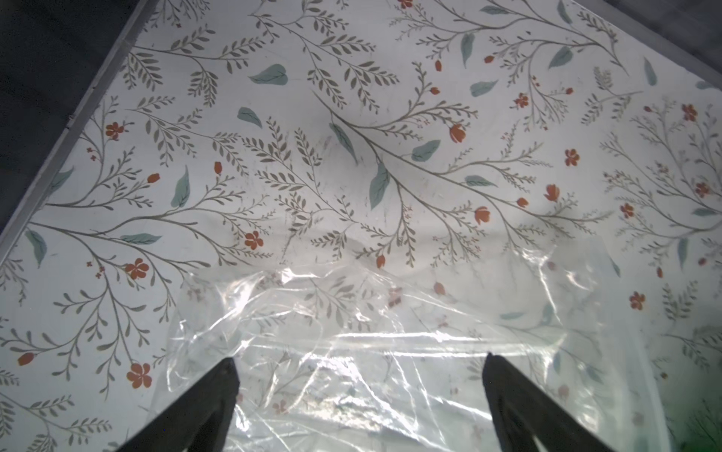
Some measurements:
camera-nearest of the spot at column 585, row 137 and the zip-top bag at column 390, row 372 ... zip-top bag at column 390, row 372
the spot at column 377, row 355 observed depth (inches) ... 8.4
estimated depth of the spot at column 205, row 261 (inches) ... 8.1
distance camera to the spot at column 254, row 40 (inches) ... 8.8
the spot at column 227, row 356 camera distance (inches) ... 7.9
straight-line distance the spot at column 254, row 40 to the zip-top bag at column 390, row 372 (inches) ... 11.5
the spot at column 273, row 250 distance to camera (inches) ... 8.3
